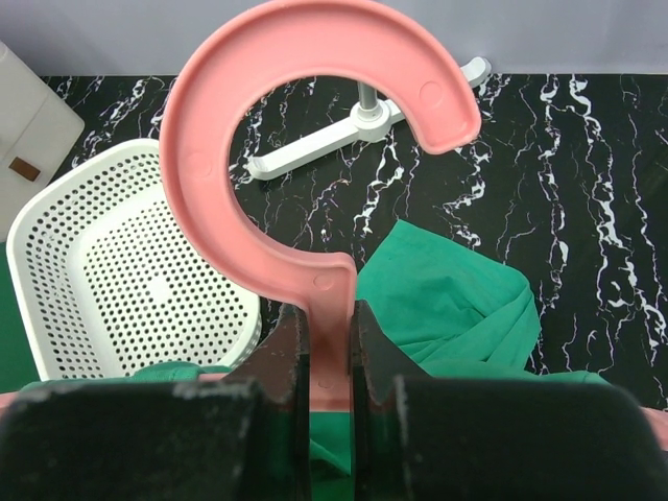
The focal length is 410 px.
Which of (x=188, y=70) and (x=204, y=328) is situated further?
(x=204, y=328)

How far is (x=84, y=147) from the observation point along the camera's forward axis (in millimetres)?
679

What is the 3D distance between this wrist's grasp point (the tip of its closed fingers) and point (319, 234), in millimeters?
392

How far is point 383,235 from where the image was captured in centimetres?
52.3

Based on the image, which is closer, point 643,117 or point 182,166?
point 182,166

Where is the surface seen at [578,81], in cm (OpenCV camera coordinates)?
(34.0, -24.5, 57.2)

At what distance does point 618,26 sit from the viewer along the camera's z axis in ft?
1.70

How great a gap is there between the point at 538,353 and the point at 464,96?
41.5 cm

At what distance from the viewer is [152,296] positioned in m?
0.53

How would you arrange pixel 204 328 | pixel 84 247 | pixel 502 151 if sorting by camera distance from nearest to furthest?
1. pixel 204 328
2. pixel 502 151
3. pixel 84 247

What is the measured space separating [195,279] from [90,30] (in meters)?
0.47

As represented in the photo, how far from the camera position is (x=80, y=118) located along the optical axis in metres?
0.69

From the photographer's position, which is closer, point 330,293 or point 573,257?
point 330,293

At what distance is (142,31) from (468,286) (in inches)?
24.75

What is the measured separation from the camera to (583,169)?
0.51m

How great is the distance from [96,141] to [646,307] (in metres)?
0.82

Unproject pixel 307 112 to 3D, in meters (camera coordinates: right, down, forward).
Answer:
(-0.047, -0.221, 0.630)

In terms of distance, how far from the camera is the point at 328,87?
644 mm

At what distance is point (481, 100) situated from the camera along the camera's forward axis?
585mm

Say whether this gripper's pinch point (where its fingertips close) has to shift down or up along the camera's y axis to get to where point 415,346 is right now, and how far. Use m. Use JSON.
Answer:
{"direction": "down", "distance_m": 0.078}

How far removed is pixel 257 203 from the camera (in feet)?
1.89

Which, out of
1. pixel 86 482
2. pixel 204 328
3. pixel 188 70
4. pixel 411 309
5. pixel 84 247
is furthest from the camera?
pixel 84 247

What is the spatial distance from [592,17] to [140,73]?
0.71 metres

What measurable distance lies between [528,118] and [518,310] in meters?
0.30

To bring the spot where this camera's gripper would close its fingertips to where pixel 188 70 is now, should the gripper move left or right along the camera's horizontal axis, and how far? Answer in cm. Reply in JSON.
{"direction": "left", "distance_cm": 3.0}

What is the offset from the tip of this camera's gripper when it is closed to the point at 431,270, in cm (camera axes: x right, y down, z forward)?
(10.9, -0.1, 32.1)

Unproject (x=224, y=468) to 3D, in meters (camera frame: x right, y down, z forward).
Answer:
(-0.011, 0.020, 0.039)
